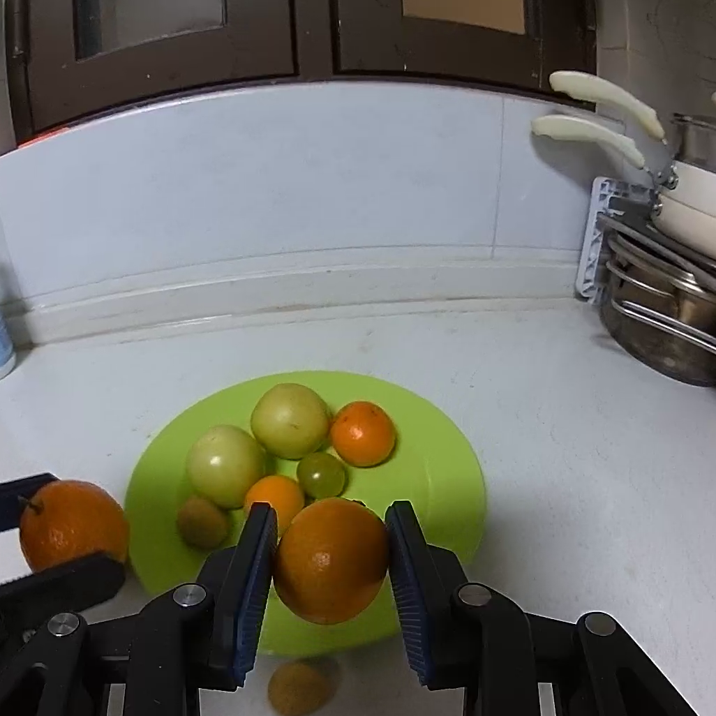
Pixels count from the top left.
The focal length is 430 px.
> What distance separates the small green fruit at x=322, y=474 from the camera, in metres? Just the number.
0.244
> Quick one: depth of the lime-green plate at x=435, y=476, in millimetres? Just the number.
254
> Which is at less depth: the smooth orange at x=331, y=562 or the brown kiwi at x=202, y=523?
smooth orange
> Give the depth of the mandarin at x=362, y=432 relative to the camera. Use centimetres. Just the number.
25.7
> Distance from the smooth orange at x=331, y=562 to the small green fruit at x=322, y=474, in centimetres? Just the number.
14.7
